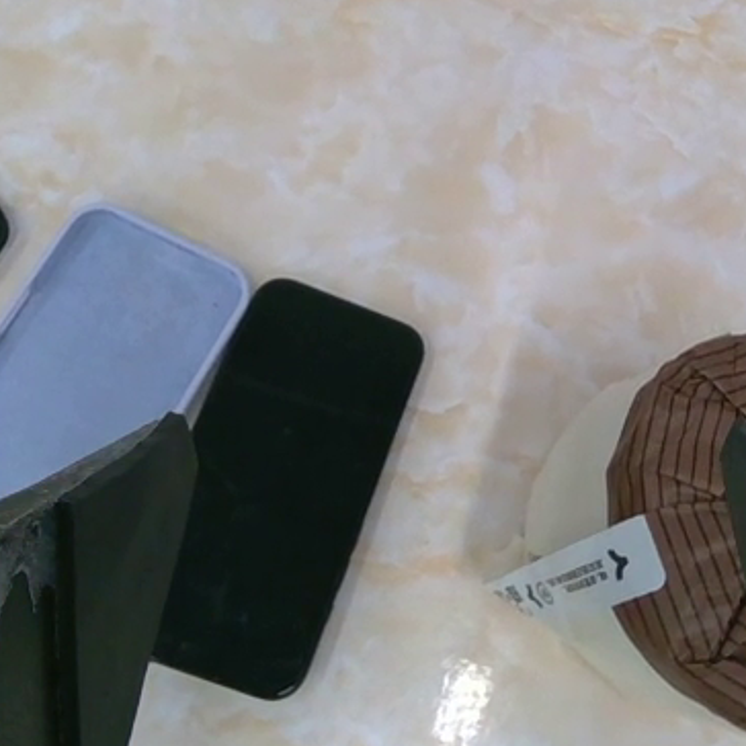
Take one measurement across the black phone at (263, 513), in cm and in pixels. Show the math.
Physical size ≈ 14.6 cm
Endpoints: (204, 677), (342, 300)
Size in pixels = √((342 − 204)² + (677 − 300)²) = 401 px
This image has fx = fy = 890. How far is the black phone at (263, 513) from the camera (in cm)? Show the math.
Distance from the camera = focal length × physical size ÷ size in pixels = 890 × 14.6 ÷ 401 = 32.4 cm
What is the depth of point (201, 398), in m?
0.337
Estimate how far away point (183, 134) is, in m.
0.371
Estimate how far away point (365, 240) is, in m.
0.373
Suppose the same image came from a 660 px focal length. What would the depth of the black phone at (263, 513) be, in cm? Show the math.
Distance from the camera = focal length × physical size ÷ size in pixels = 660 × 14.6 ÷ 401 = 24.0 cm
